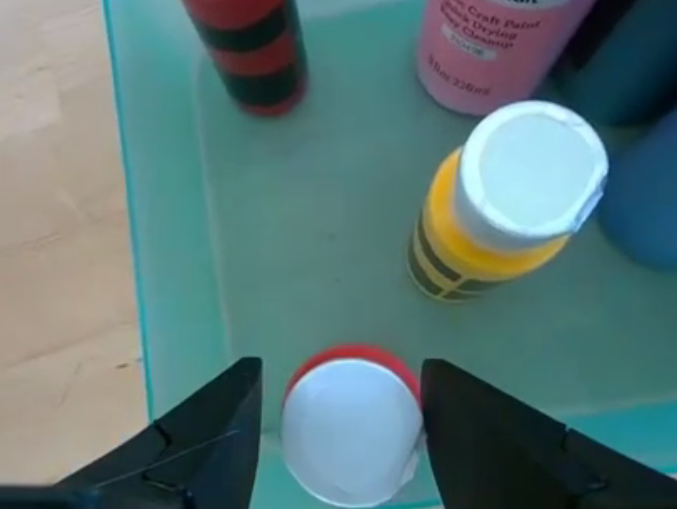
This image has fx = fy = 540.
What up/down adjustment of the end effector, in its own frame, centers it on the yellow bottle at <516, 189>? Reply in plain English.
The gripper's vertical error to the yellow bottle at <516, 189>, expressed in its own frame, is 3.8 cm up.
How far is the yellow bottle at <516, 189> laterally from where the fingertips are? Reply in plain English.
For the fingers to line up with the yellow bottle at <516, 189>, the hand should shift 3.3 cm right.
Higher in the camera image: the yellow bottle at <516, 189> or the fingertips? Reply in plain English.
The yellow bottle at <516, 189> is higher in the camera image.
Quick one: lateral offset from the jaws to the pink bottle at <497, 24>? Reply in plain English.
Centering the tool tip on the pink bottle at <497, 24> calls for a sideways translation of 4.6 cm right.
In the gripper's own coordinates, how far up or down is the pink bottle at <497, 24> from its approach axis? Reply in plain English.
Seen from the wrist camera, the pink bottle at <497, 24> sits off the gripper axis vertically, at 7.3 cm up.
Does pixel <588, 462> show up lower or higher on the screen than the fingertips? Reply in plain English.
In the image, pixel <588, 462> appears lower than the fingertips.
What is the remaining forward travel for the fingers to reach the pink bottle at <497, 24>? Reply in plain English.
The fingertips would draw level with the pink bottle at <497, 24> after a forward move of 6.6 cm.
